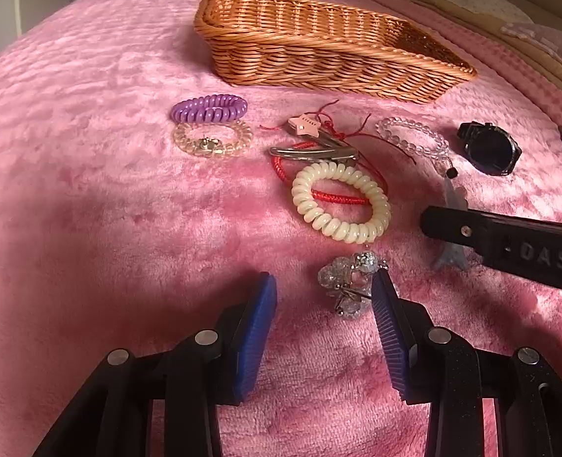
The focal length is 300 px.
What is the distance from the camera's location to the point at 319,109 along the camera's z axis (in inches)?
9.33

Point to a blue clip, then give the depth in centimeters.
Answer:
(451, 193), 19.5 centimeters

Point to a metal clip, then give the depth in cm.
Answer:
[314, 152], 19.0 cm

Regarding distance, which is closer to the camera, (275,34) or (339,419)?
(339,419)

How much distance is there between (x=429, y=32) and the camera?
2.233ft

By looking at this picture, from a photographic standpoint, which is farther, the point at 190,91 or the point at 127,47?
the point at 127,47

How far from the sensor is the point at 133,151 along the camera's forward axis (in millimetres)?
174

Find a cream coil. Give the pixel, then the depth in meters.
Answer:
(341,204), 0.170 meters

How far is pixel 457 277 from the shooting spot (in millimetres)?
147

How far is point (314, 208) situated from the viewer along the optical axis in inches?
5.98

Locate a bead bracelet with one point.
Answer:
(413,137)

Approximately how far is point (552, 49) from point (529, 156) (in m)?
0.716

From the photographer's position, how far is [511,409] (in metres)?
0.046

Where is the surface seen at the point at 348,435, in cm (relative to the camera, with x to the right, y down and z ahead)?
(2.2, 8.0, 9.5)

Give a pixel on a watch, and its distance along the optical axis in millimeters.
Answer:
(492,148), 211 millimeters

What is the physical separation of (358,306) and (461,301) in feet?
0.199

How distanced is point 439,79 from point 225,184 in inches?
9.40

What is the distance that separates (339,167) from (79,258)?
0.500ft

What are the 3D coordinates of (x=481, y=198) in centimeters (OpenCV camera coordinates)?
(15.4, -2.2, 19.8)

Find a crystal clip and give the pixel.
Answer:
(351,283)

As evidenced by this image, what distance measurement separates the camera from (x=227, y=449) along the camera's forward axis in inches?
3.43

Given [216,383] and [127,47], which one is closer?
[216,383]

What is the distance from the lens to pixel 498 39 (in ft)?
2.201
